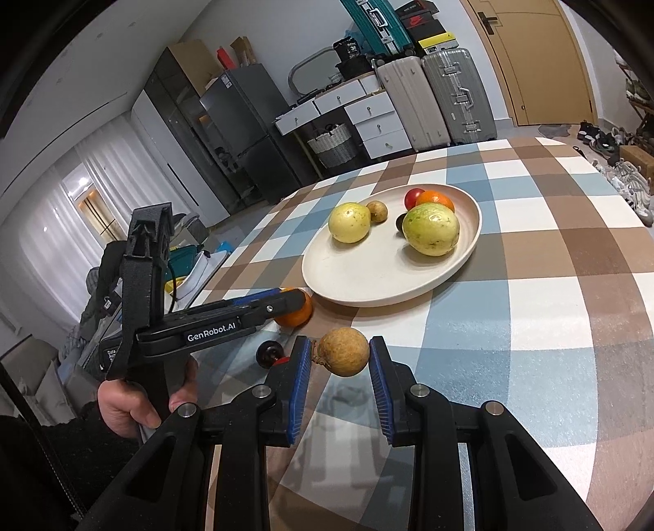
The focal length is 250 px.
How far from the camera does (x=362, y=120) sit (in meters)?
1.44

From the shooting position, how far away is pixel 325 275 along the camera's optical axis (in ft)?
0.80

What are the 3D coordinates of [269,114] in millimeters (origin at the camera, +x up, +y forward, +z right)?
(1354, 1639, -558)

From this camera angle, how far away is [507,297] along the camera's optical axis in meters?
0.14

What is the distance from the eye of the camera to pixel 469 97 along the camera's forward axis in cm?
101.4

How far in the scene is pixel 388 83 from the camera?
3.831 ft

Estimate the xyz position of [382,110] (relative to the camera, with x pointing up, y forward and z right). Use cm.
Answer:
(112.3, 133.4, 28.2)

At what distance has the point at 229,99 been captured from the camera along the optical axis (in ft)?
4.75

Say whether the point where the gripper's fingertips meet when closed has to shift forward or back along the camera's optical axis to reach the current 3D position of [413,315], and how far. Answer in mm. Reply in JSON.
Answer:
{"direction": "forward", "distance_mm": 40}

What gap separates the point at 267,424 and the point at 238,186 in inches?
106.15

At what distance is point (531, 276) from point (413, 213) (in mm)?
103

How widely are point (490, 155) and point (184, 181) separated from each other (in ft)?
10.23

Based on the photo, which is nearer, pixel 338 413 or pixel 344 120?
pixel 338 413

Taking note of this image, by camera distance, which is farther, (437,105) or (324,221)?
(437,105)

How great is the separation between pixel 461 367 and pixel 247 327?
13.6cm

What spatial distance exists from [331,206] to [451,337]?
29.6cm

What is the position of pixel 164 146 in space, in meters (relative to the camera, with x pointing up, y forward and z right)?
(1.567, 2.037, -2.011)

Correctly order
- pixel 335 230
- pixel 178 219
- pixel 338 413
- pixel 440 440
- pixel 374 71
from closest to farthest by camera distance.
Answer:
pixel 440 440
pixel 338 413
pixel 335 230
pixel 374 71
pixel 178 219

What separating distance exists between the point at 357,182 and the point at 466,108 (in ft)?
4.29

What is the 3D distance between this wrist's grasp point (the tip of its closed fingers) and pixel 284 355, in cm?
8.2

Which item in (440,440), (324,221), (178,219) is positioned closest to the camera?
(440,440)

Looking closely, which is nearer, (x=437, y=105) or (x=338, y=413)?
(x=338, y=413)

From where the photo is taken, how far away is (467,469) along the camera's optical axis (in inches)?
3.39

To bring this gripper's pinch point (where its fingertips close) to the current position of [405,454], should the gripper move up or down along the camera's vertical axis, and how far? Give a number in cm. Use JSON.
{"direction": "down", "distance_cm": 5.4}

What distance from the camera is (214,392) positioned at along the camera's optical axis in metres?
0.20

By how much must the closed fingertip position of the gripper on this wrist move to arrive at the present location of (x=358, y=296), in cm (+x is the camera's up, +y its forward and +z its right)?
(2.5, 7.7, 1.5)

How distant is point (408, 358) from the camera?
0.15 meters
